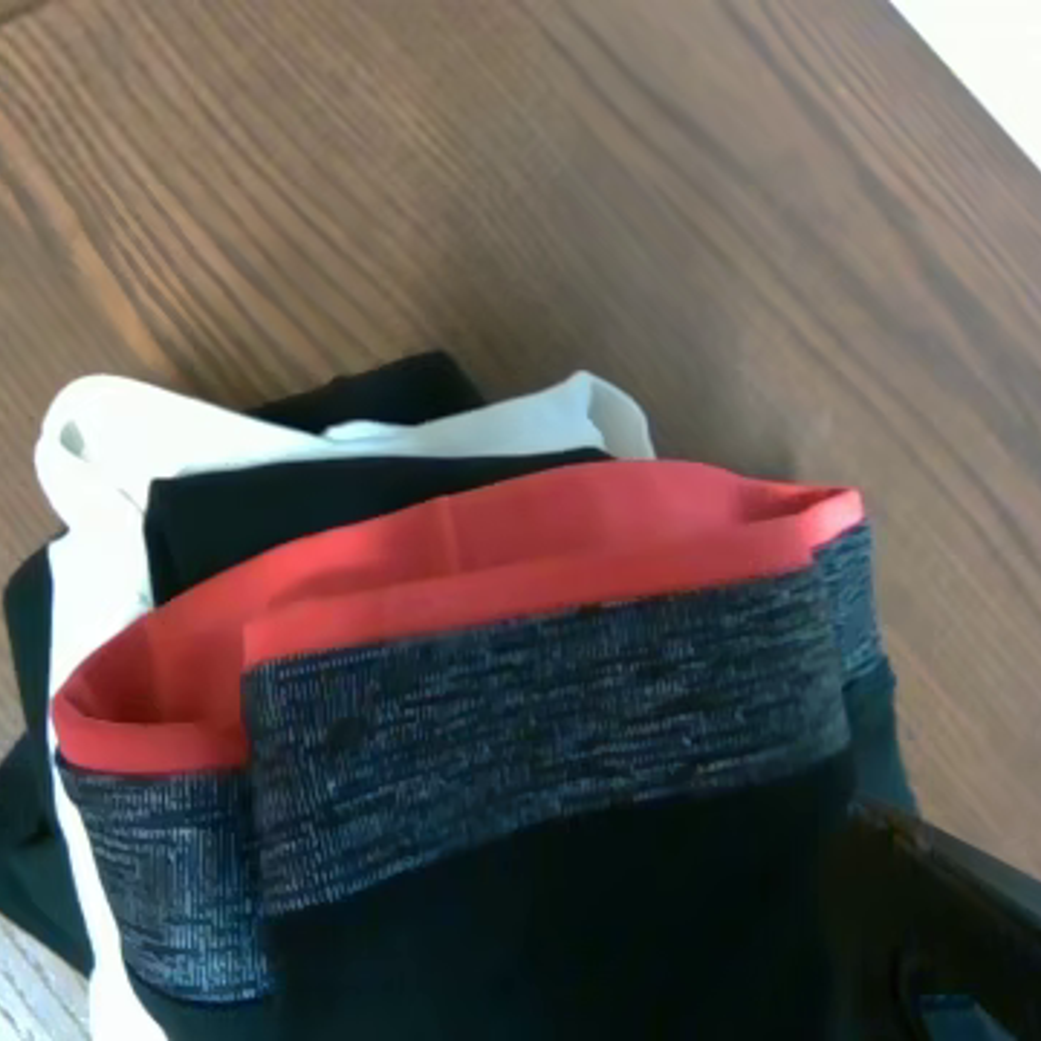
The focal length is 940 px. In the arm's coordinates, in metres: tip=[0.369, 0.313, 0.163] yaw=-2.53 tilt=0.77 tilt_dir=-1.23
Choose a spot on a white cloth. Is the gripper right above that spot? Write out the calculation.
White cloth: at (131, 435)
Spot straight below the gripper: (224, 815)
Error right in the image ≈ -0.030 m
Error up in the image ≈ 0.076 m
Image right, in the arm's axes = (cos(yaw), sin(yaw)) = (cos(-2.53), sin(-2.53)) = (-0.819, -0.574)
Image up, in the arm's axes = (-sin(yaw), cos(yaw)) = (0.574, -0.819)
Move = error right × image right + error up × image up = -0.030 × (-0.819, -0.574) + 0.076 × (0.574, -0.819) = (0.068, -0.045) m
New position = tip + move = (0.369, 0.313) + (0.068, -0.045) = (0.437, 0.268) m
Length of the move = √(0.068² + (-0.045)²) = 0.082 m
Lined up (within 0.02 m)? 0.082 ≥ 0.02, so no
